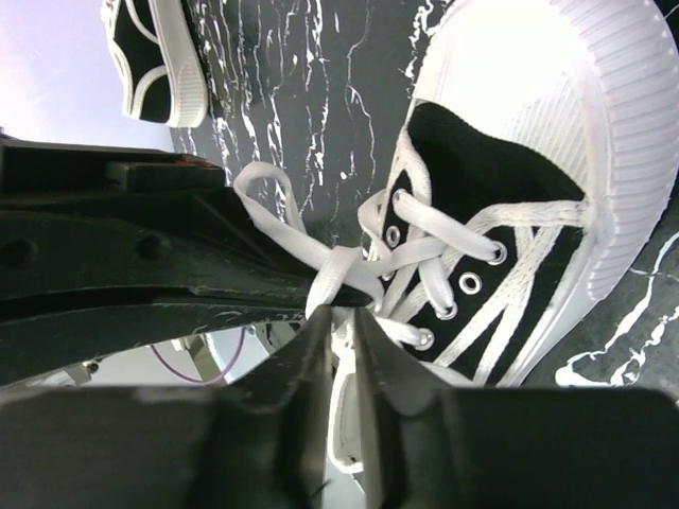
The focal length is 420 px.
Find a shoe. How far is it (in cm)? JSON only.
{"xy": [524, 196], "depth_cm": 13.7}
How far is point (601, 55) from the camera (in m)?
0.11
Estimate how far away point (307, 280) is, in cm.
15.3
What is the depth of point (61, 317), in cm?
11.8
